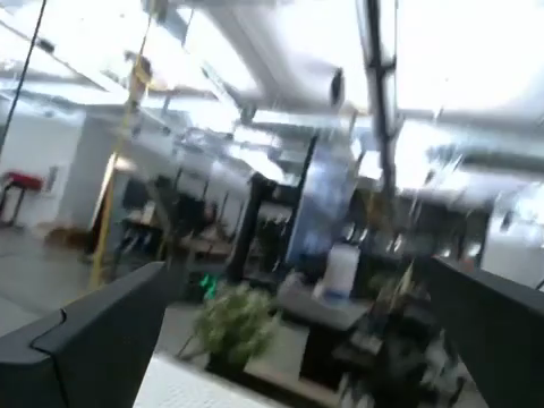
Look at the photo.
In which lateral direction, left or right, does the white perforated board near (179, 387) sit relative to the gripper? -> left
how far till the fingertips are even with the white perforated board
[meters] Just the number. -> 0.231
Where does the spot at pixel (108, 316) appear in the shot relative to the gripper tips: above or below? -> below
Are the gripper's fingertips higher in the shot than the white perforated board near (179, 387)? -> yes
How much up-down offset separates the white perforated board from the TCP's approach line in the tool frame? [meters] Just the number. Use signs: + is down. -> 0.286
